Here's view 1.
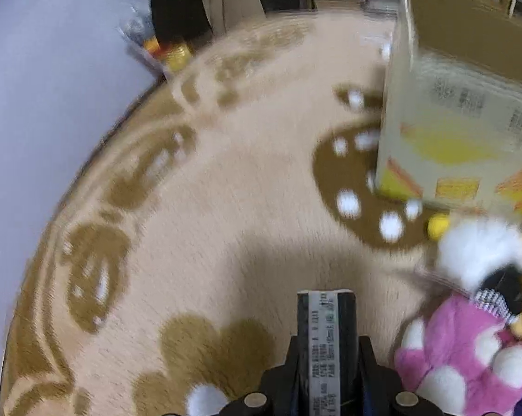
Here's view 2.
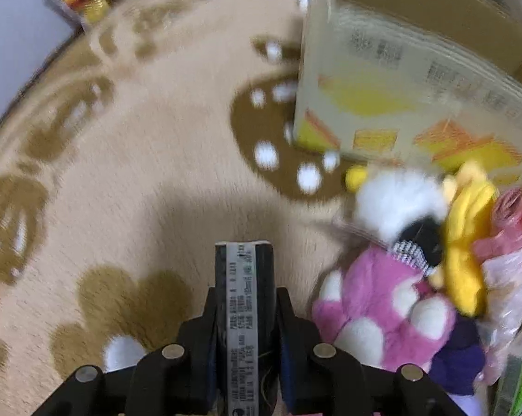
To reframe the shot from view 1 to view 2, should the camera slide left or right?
right
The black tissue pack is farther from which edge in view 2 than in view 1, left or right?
right
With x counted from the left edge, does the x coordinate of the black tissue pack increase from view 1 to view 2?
no
